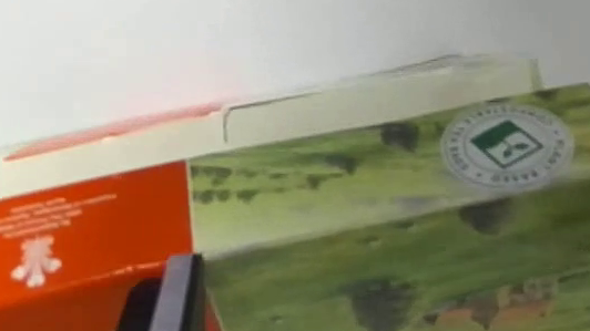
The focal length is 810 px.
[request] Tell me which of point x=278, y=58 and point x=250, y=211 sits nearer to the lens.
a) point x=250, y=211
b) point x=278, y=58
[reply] a)
